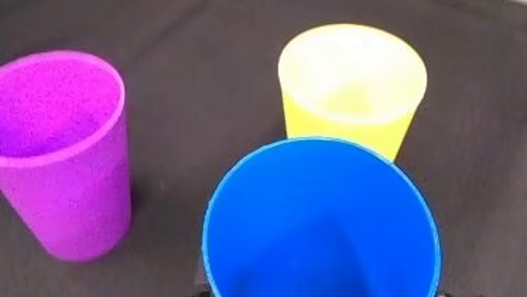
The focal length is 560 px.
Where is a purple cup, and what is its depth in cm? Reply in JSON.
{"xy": [43, 120], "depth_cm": 25.9}
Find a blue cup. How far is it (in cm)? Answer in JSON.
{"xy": [322, 251], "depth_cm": 18.1}
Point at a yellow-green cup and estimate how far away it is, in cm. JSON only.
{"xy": [353, 81], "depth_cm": 27.7}
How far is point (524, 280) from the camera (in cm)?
25.8
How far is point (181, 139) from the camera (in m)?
0.323
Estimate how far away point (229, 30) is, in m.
0.403
